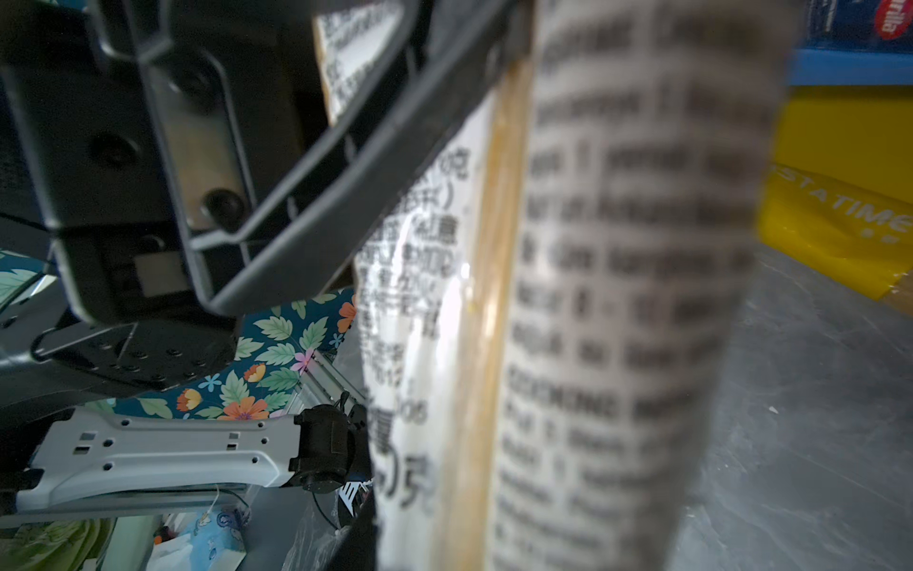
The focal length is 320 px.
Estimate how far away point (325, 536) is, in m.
0.494
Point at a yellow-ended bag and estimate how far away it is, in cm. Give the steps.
Location: (844, 229)
Opposite edges: (823, 273), (852, 186)
Size in the image = sqrt((852 - 823)^2 + (273 - 186)^2) = 92 px
Physical size: about 8.1 cm
Depth = focal length * physical size / size in the image = 320 * 8.1 / 92 = 28.2 cm
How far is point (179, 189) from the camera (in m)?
0.061
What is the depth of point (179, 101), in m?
0.061
